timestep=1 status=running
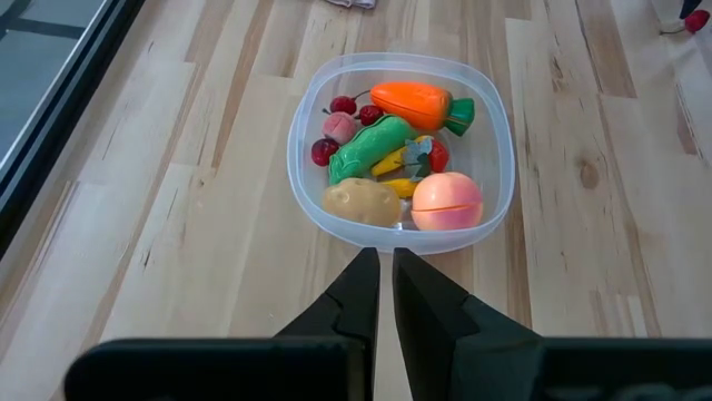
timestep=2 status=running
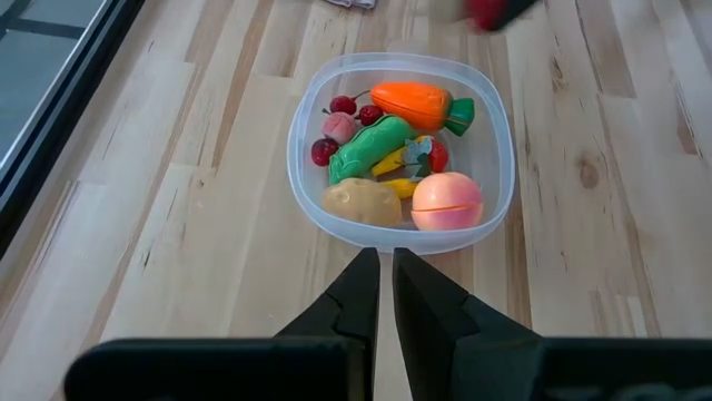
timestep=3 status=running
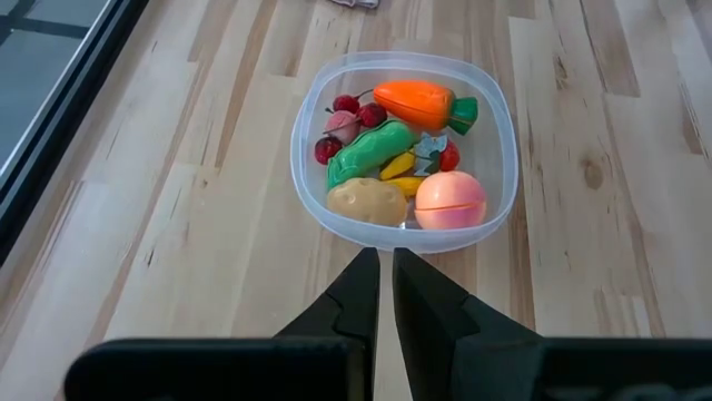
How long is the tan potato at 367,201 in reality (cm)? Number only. 6.3
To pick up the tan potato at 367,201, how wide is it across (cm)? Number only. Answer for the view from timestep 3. 3.4
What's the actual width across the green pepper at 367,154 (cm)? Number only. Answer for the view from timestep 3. 3.1
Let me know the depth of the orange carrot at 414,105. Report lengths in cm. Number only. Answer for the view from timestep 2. 30.5
